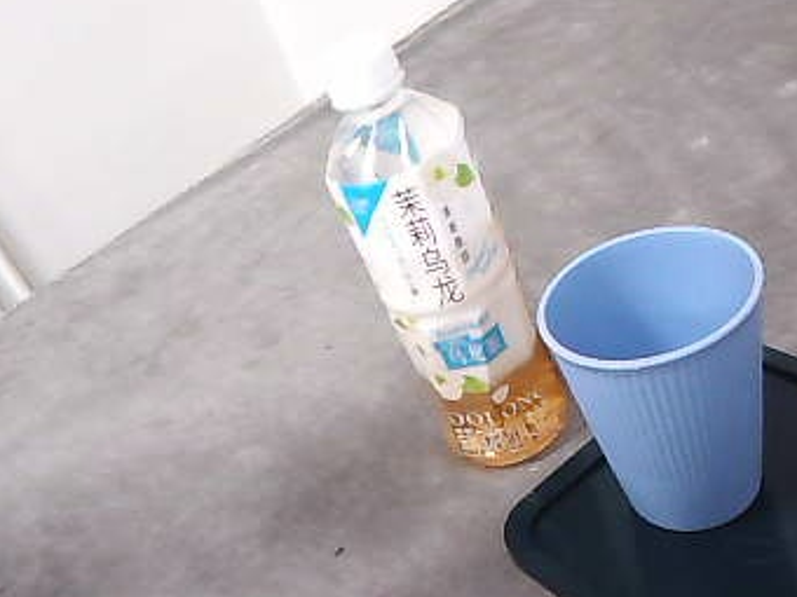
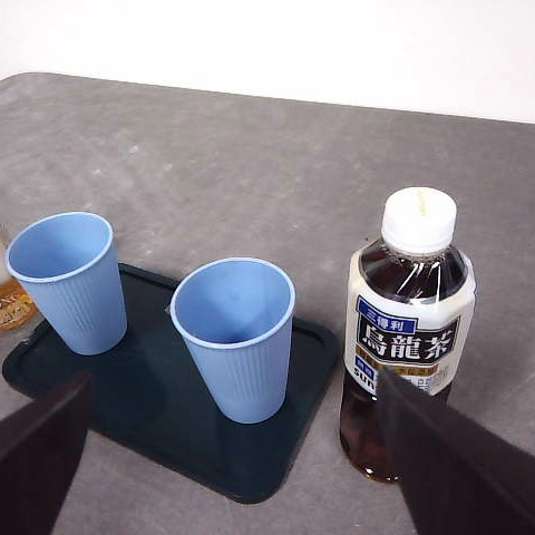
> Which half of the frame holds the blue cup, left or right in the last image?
Left.
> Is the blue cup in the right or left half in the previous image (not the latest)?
Right.
